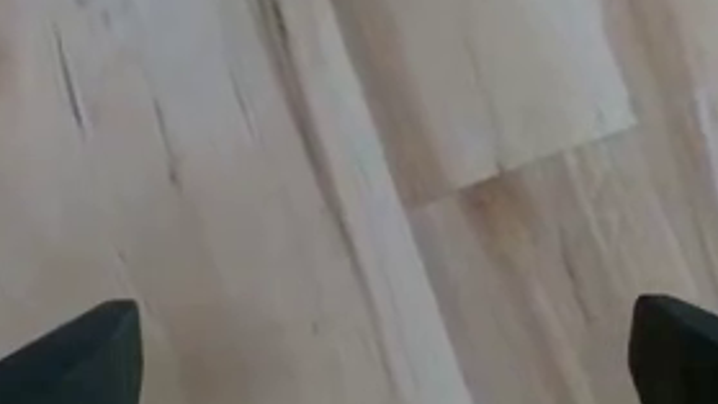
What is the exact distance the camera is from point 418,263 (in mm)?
143

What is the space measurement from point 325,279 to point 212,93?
0.120 feet

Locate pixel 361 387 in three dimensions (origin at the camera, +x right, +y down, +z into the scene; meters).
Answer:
(0.000, 0.031, 0.142)

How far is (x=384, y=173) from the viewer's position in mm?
143

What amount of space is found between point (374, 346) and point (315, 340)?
0.033 feet

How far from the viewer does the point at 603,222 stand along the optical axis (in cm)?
14.7

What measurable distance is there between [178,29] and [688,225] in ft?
0.311

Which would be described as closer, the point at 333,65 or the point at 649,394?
the point at 649,394

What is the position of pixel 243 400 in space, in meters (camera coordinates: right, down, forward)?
(-0.020, 0.033, 0.139)

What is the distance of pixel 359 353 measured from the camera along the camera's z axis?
0.142 metres

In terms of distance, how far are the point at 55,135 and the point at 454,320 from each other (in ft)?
0.243

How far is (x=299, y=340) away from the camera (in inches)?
5.54

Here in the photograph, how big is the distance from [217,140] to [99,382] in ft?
0.198

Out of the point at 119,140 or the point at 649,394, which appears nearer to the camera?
the point at 649,394

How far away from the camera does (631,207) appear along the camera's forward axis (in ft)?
0.485

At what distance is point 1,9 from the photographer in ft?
0.446

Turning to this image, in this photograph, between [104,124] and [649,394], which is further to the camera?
[104,124]

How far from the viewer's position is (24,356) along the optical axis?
85mm

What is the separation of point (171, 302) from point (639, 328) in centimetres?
7.4

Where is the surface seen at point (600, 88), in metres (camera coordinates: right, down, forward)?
(0.042, -0.020, 0.148)

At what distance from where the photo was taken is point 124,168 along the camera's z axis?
138 millimetres
